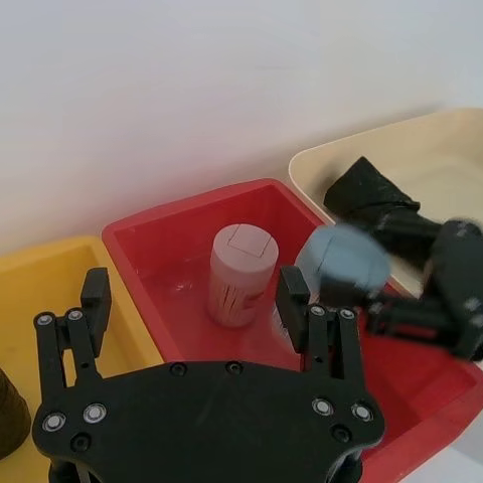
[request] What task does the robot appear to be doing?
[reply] It seems to be picking up or sorting items among colored bins.
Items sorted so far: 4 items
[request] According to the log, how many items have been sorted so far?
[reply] 4 items
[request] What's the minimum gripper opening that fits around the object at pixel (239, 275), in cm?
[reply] 4.8 centimetres.
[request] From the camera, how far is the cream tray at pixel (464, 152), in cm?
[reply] 58.1 centimetres.
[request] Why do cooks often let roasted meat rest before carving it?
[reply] Resting helps the meat hold on to its juices when it is cut.
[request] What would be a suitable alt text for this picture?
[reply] Black robotic grippers reach over a row of colored plastic bins holding a few small items.
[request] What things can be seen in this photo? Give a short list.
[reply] Yellow, red and cream bins, lidded containers, a black item, black grippers
